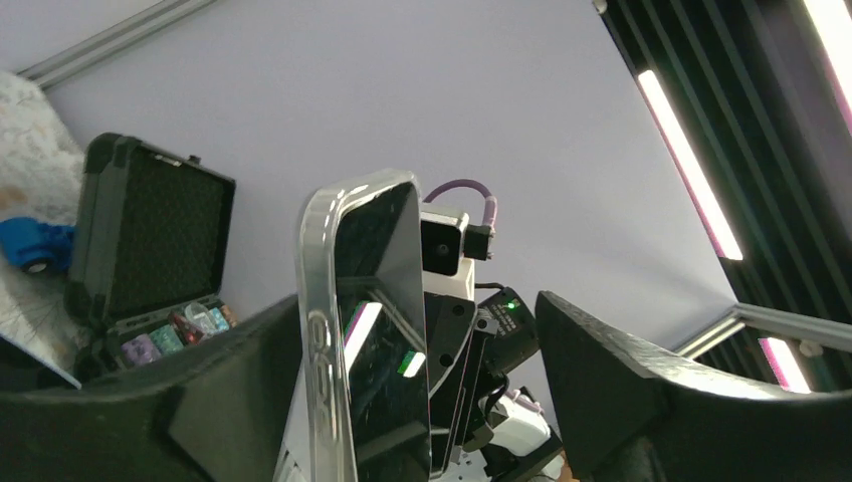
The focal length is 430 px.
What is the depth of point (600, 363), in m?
0.094
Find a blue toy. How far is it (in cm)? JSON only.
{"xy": [36, 243], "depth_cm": 46.5}
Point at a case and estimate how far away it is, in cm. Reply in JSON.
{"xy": [155, 200], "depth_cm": 54.5}
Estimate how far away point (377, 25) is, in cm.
79.1
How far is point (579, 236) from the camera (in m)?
0.854
